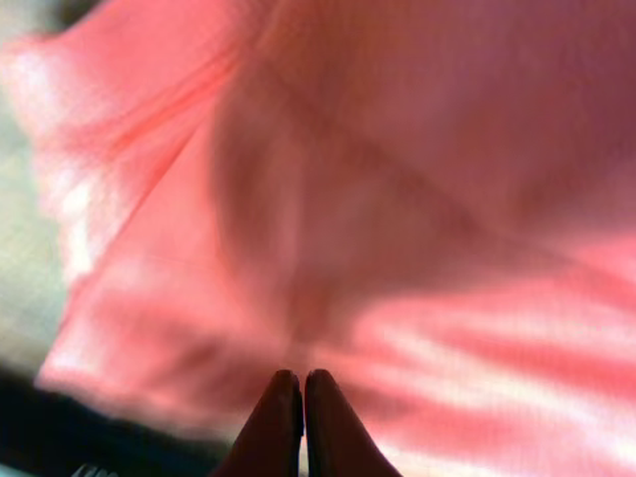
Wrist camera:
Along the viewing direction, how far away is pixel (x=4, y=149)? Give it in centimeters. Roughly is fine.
8 cm.
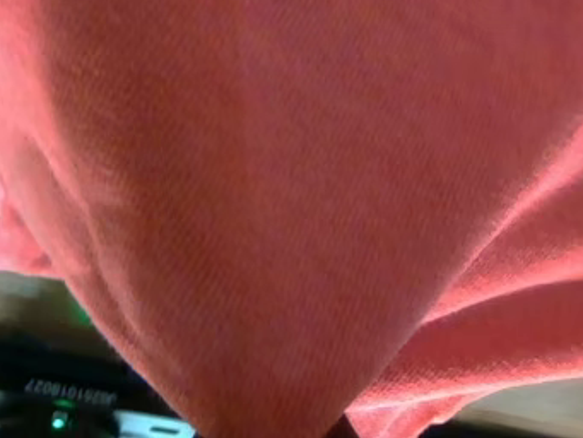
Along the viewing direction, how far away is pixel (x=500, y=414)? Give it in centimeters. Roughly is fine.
36 cm.
